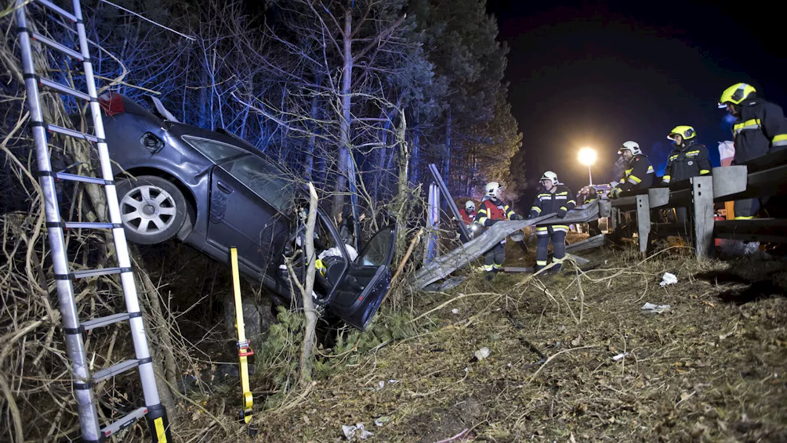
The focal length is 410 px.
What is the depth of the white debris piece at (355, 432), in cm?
289.6
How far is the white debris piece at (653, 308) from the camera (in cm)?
350.2
